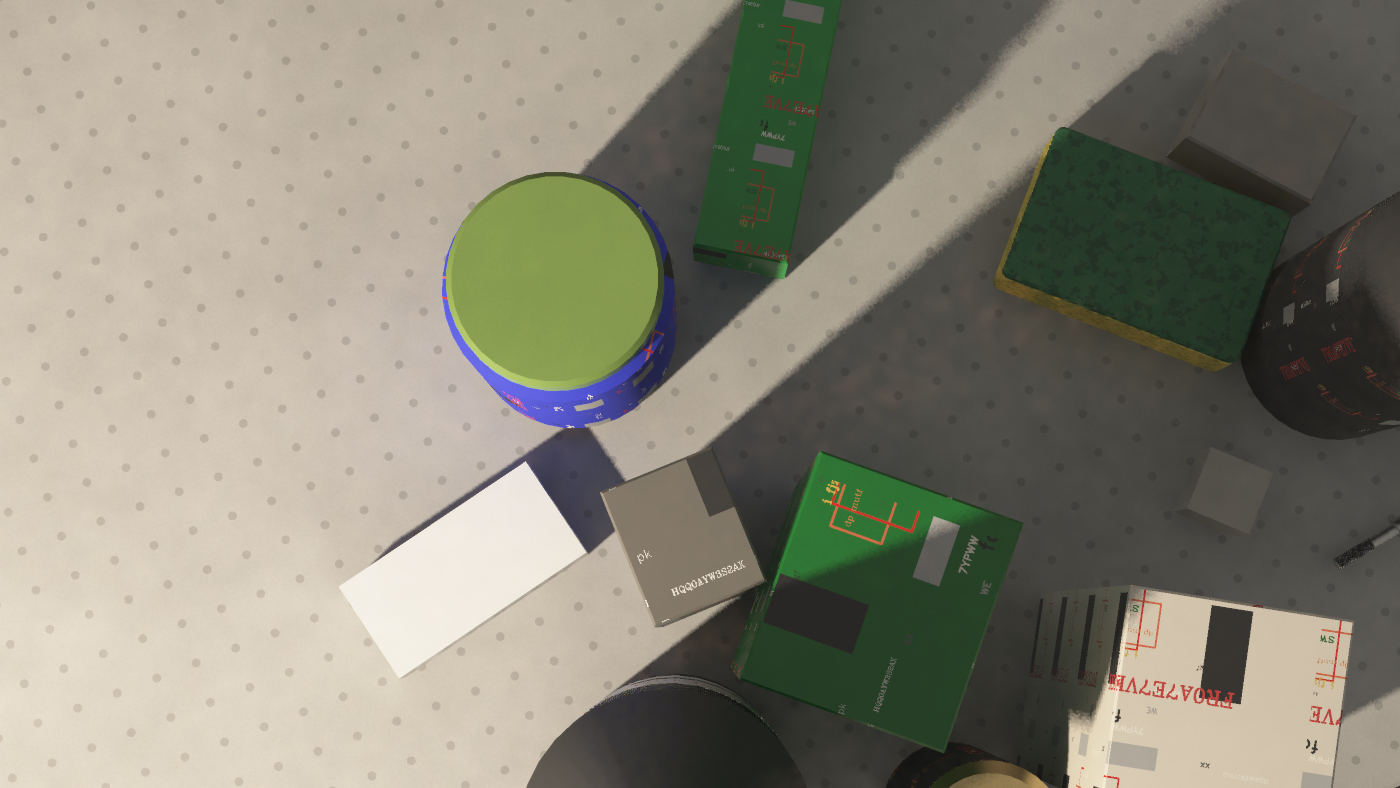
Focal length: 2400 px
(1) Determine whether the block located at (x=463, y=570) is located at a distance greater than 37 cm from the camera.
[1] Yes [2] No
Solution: 1
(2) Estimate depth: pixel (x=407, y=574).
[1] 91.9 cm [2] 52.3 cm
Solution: 1
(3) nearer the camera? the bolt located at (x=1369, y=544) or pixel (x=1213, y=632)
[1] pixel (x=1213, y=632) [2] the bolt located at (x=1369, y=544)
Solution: 1
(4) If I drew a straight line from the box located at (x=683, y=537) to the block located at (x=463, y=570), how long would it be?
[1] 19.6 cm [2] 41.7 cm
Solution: 1
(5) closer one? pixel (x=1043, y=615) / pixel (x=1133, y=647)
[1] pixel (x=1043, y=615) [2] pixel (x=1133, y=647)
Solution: 2
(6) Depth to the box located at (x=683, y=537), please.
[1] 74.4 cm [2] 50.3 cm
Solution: 1
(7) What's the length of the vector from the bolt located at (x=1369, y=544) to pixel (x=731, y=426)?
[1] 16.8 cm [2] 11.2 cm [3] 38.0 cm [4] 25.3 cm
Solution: 4
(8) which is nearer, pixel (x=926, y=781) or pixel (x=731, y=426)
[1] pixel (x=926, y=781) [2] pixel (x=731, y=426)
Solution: 1
